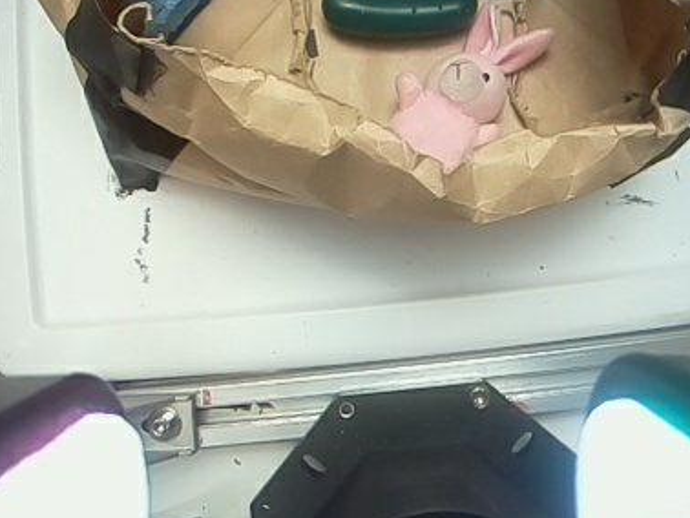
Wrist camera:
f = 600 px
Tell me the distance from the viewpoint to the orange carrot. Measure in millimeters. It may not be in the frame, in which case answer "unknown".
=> unknown
